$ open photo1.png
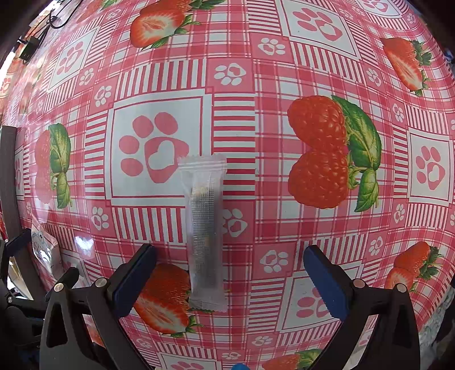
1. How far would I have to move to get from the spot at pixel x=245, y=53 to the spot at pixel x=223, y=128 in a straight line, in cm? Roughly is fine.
7 cm
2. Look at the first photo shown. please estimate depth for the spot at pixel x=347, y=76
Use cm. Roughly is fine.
11 cm
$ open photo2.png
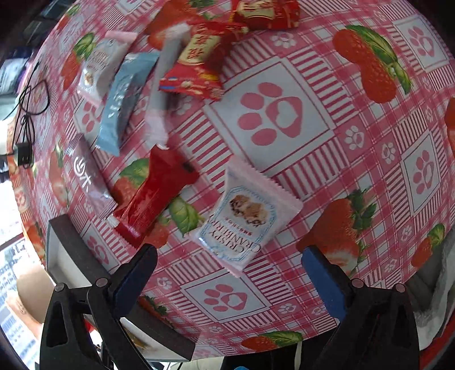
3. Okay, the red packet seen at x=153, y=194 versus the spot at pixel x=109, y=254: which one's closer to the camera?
The red packet seen at x=153, y=194
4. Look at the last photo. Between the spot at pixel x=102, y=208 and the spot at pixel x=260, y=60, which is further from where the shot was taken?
The spot at pixel x=102, y=208
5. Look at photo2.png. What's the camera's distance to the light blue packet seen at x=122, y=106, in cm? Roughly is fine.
13 cm
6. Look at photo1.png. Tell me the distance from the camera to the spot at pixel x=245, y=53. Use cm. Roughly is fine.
11 cm
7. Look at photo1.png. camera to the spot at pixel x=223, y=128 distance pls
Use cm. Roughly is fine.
13 cm
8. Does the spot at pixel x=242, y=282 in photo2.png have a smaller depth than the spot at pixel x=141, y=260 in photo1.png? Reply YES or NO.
NO
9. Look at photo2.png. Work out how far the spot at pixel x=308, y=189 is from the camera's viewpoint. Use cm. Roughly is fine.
13 cm
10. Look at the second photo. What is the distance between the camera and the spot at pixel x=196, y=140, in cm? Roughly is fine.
14 cm
